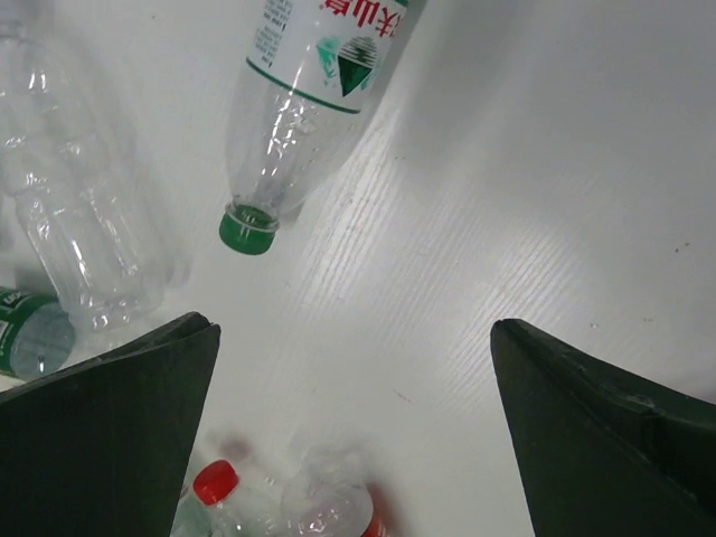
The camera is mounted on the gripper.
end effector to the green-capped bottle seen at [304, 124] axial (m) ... 0.12
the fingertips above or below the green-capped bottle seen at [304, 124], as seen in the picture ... below
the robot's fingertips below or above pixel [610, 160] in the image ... below
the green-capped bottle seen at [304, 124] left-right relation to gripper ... left
